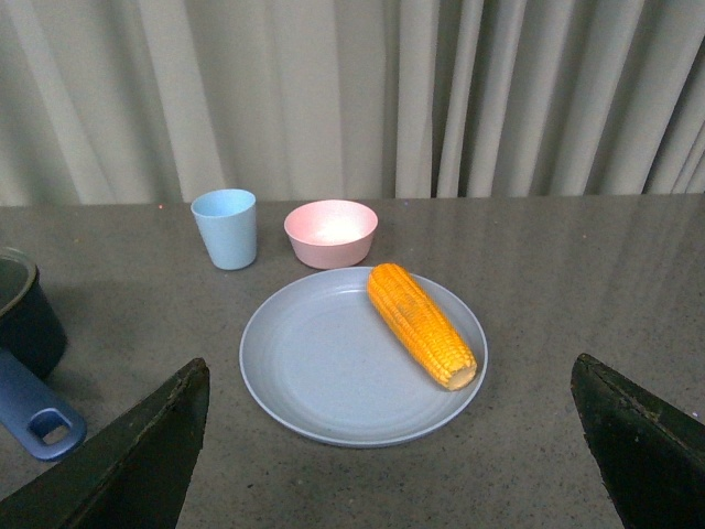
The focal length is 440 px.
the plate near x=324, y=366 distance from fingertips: 317 millimetres.
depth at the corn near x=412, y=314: 407 millimetres.
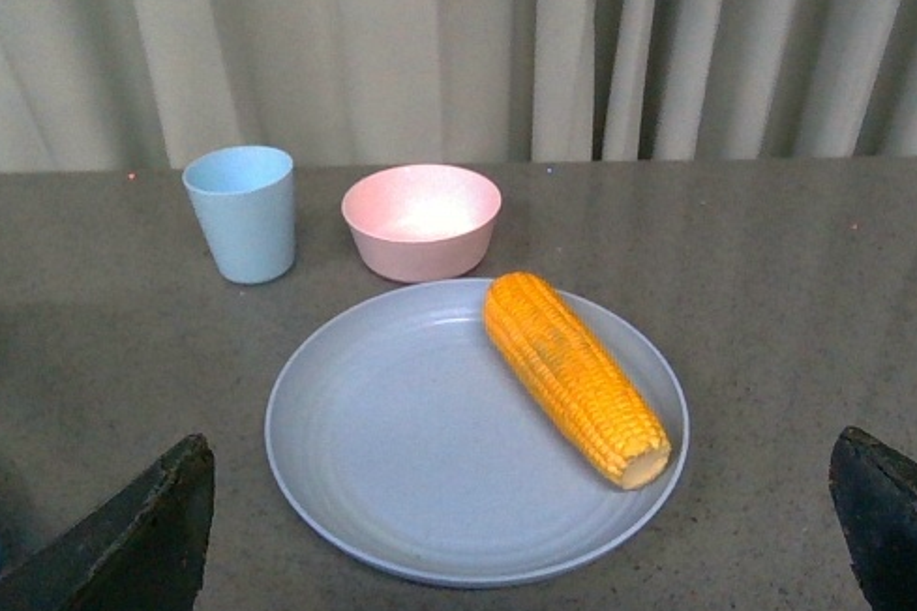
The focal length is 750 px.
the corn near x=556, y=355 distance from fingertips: 313 millimetres.
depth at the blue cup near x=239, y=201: 504 millimetres.
